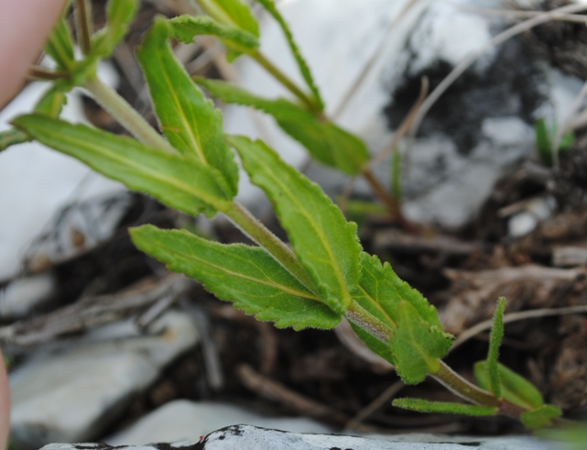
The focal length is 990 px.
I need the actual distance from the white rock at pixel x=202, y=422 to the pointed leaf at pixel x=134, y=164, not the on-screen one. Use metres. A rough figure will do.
~0.06 metres
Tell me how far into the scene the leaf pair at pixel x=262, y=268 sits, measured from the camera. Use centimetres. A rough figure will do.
I'd estimate 11 centimetres.
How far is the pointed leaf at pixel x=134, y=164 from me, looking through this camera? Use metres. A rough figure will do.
The pointed leaf at pixel x=134, y=164 sits about 0.10 metres away.
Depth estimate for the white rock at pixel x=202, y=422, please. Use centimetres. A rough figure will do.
Looks like 15 centimetres.
